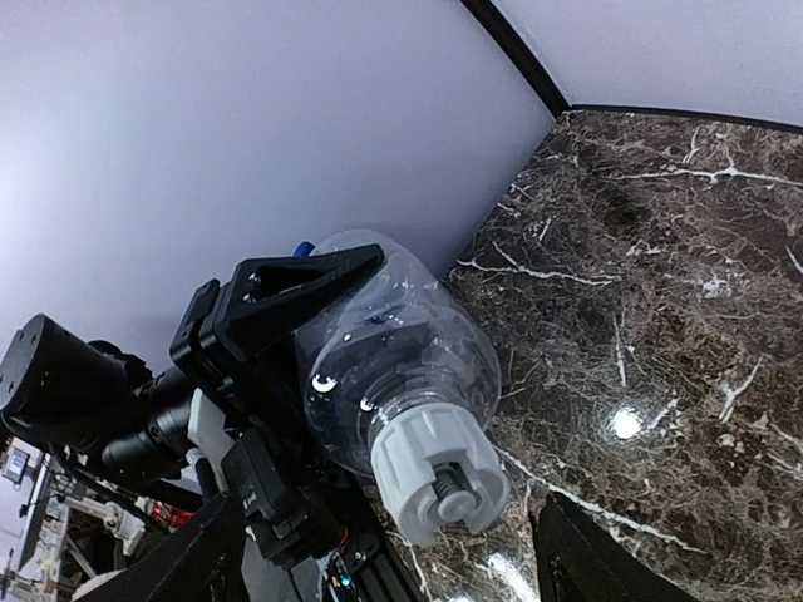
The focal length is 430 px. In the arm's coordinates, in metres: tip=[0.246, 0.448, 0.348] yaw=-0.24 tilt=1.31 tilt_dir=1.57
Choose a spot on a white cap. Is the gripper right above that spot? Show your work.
White cap: pixel (433, 438)
Spot straight below the gripper: (403, 523)
Error right in the picture ~ 0.012 m
Error up in the picture ~ 0.018 m
Picture right, in the arm's axes = (cos(yaw), sin(yaw)) = (cos(-0.24), sin(-0.24)) = (0.971, -0.238)
Picture up, in the arm's axes = (-sin(yaw), cos(yaw)) = (0.238, 0.971)
Move = error right * picture right + error up * picture up = 0.012 * (0.971, -0.238) + 0.018 * (0.238, 0.971) = (0.016, 0.015) m
New position = tip + move = (0.246, 0.448) + (0.016, 0.015) = (0.262, 0.463) m
Distance to move = sqrt(0.016**2 + 0.015**2) = 0.022 m
Lined up (within 0.02 m)? 0.022 >= 0.02, so no
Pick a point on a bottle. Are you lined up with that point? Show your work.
Bottle: pixel (399, 370)
Spot straight below the gripper: (403, 523)
Error right in the picture ~ -0.004 m
Error up in the picture ~ 0.049 m
Picture right, in the arm's axes = (cos(yaw), sin(yaw)) = (cos(-0.24), sin(-0.24)) = (0.971, -0.238)
Picture up, in the arm's axes = (-sin(yaw), cos(yaw)) = (0.238, 0.971)
Move = error right * picture right + error up * picture up = -0.004 * (0.971, -0.238) + 0.049 * (0.238, 0.971) = (0.008, 0.049) m
New position = tip + move = (0.246, 0.448) + (0.008, 0.049) = (0.254, 0.497) m
Distance to move = sqrt(0.008**2 + 0.049**2) = 0.050 m
Lined up (within 0.02 m)? 0.050 >= 0.02, so no
